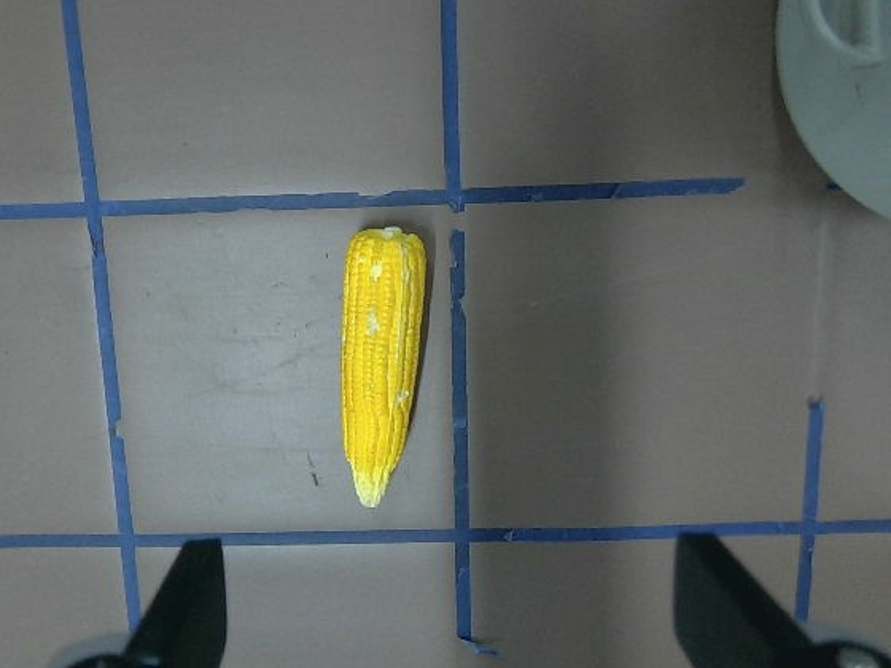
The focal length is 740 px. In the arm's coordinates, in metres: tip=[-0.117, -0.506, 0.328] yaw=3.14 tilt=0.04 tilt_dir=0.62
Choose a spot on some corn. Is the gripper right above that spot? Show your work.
Corn: pixel (384, 279)
Where the gripper would land: (423, 317)
Gap right in the image ≈ -0.023 m
Gap up in the image ≈ 0.026 m
Image right, in the arm's axes = (cos(yaw), sin(yaw)) = (cos(3.14), sin(3.14)) = (-1.000, 0.002)
Image up, in the arm's axes = (-sin(yaw), cos(yaw)) = (-0.002, -1.000)
Move = gap right × image right + gap up × image up = -0.023 × (-1.000, 0.002) + 0.026 × (-0.002, -1.000) = (0.023, -0.026) m
Target = tip + move = (-0.117, -0.506) + (0.023, -0.026) = (-0.094, -0.532) m
Length of the move = √(0.023² + (-0.026)²) = 0.035 m
Lined up (within 0.02 m)? 0.035 ≥ 0.02, so no
